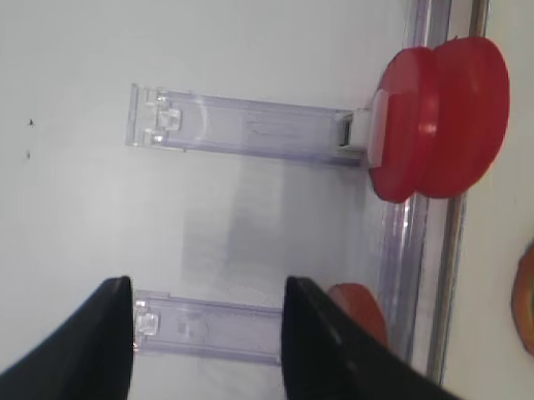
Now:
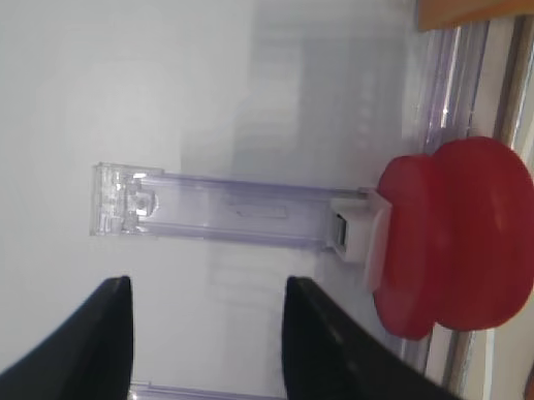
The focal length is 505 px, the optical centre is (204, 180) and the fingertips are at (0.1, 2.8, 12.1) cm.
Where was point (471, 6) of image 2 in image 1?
out of view
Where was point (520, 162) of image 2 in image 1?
[494, 45]
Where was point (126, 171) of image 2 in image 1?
[159, 89]
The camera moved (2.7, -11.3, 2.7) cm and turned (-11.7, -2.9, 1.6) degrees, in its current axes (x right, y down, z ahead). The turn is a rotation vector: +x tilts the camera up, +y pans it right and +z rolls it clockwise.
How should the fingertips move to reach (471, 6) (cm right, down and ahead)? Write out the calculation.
Match in image 1: out of view, so can't triangulate
Depth by eye: about 19.3 cm
Right of the camera = (x - centre x) * depth / focal length = (471 - 204) * 19.3 / 505 = 10.2 cm
Down from the camera = (y - centre y) * depth / focal length = (6 - 180) * 19.3 / 505 = -6.6 cm
From the fingertips = (right, down, depth) - fingertips = (10.2, -6.6, 19.3) - (0.1, 2.8, 12.1) = (10.1, -9.4, 7.2) cm
If I closed now, would that point be between the fingertips? no
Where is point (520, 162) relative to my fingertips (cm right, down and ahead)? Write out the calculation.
Match in image 1: (494, 45)
Lens distortion: small
Corrected for the turn = (494, 45) rotated by (11.7, 2.9, -1.6) degrees = (550, -90)
Parallax in y = -90 - 162 = -252 px
Pixels from centre = -90 - 180 = -270 px
Depth = (focal length * move down - pixels from centre * move ahead) / parallax = (505 * (-11.3) - (-270) * 2.7) / (-252) = (-5706.5 - (-729)) / (-252) = -4977.5 / (-252) = 19.8 cm
Right of the camera: about 12.2 cm
Down from the camera: about -0.7 cm
From the fingertips = (right, down, depth) - fingertips = (12.2, -0.7, 19.8) - (0.1, 2.8, 12.1) = (12.1, -3.5, 7.7) cm
If I closed now, would that point be between the fingertips? no
